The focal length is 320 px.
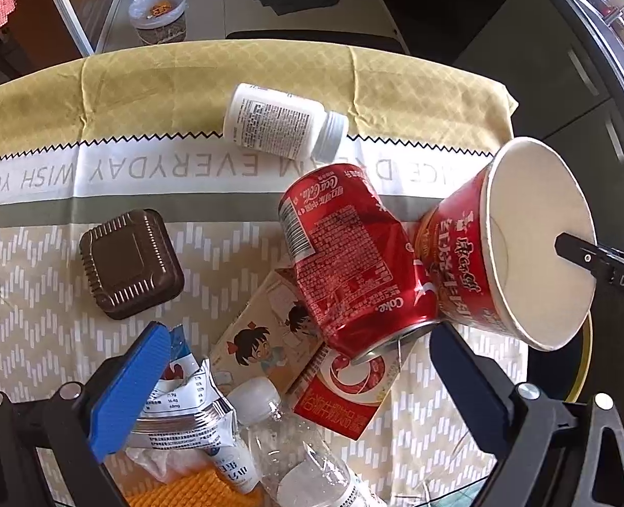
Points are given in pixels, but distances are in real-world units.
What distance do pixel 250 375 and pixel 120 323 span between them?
105mm

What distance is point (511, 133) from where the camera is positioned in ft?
0.93

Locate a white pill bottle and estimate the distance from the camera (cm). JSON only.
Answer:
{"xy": [282, 121], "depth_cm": 19.7}

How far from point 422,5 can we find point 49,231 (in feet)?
4.46

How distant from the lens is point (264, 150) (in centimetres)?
21.6

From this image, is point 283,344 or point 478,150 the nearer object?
point 283,344

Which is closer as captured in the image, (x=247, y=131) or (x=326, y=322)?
(x=326, y=322)

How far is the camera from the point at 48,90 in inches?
7.26

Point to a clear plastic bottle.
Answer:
(323,481)

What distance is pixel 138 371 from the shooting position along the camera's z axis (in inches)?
3.33

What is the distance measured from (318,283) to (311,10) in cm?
148.7

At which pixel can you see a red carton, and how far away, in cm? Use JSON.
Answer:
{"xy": [343, 389], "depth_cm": 18.7}

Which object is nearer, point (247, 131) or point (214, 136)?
point (247, 131)

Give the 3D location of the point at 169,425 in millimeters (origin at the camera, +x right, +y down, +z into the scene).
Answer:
(-72, 89, 131)

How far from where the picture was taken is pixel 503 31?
23.44 inches

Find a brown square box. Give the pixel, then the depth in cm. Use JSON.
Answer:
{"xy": [132, 264], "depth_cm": 18.0}

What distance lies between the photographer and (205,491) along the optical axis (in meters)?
0.16

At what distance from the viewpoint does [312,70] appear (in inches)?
9.24

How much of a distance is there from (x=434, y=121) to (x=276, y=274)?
0.690ft

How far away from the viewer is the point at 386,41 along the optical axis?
1.16 m

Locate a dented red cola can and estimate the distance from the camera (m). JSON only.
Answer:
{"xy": [349, 261], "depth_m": 0.162}

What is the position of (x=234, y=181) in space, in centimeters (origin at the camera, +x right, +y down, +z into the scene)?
(-5.9, -5.4, 22.9)
